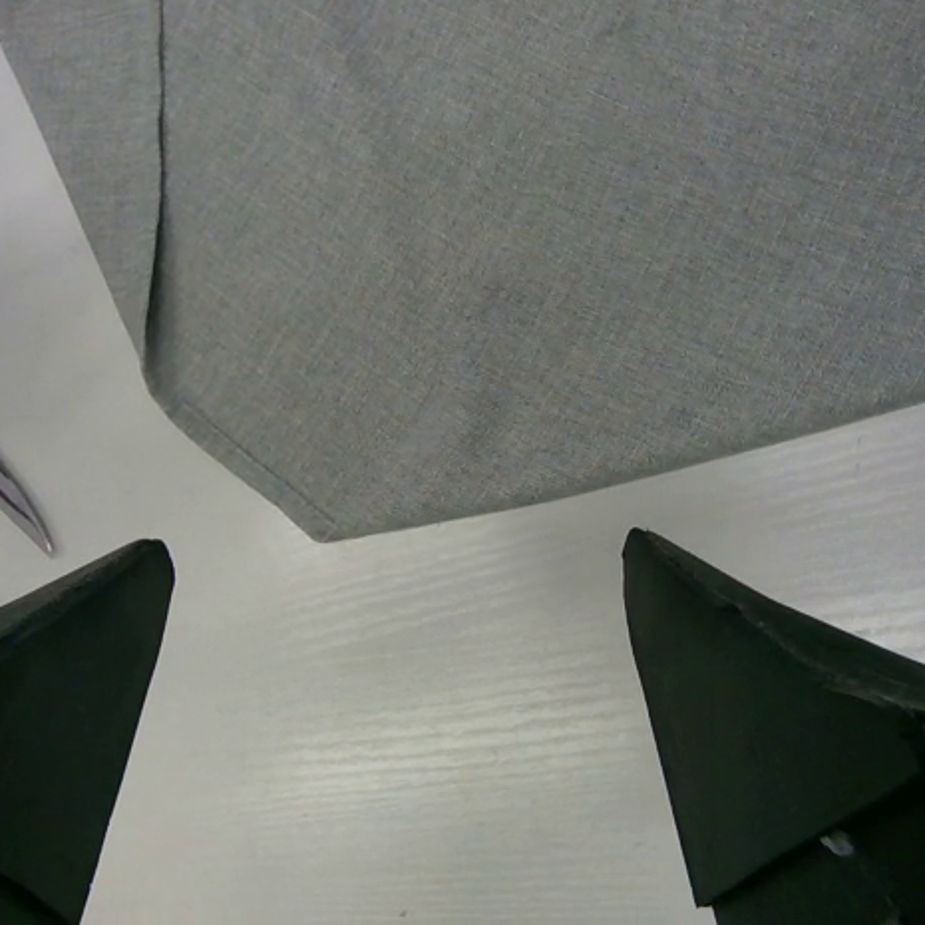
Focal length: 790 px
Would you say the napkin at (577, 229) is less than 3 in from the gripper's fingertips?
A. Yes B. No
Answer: B
